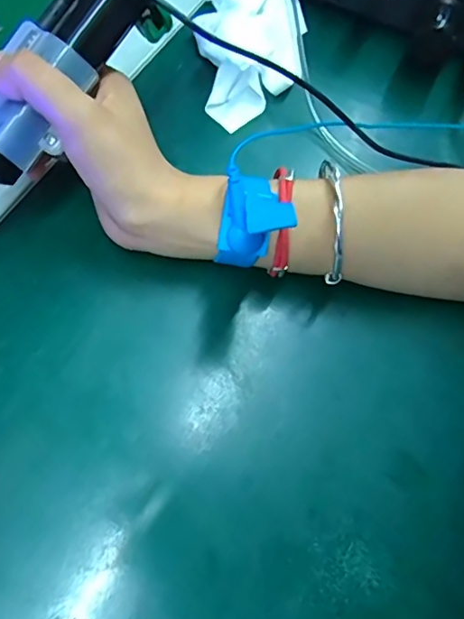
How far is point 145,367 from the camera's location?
0.25 m

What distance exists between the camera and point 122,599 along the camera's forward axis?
0.677 feet

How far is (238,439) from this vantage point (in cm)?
24.0

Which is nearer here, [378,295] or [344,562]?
[344,562]

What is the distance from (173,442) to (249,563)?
0.194ft

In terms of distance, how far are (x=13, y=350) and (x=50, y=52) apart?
13.4cm

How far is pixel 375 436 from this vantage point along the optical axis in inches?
9.84

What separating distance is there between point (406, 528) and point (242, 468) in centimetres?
7.6

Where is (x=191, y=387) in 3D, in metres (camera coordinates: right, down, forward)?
(-0.019, 0.037, 0.246)

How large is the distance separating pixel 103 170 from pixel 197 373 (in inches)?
4.05

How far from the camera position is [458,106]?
353mm

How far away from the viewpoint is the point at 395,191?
0.25m

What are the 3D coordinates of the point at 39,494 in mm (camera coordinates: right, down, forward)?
(-81, 77, 216)

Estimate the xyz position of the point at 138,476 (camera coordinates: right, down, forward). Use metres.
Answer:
(-0.041, 0.073, 0.228)

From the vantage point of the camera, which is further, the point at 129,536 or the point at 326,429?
the point at 326,429

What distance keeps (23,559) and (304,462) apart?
0.12 m

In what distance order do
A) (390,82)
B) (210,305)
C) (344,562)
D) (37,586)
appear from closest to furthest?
(37,586), (344,562), (210,305), (390,82)

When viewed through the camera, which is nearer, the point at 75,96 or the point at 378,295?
the point at 75,96

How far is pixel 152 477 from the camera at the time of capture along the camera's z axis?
0.23 meters

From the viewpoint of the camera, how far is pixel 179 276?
0.863 feet

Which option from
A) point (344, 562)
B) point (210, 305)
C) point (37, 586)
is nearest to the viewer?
point (37, 586)

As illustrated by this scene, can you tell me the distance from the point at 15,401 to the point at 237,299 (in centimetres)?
11.7

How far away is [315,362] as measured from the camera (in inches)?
10.30
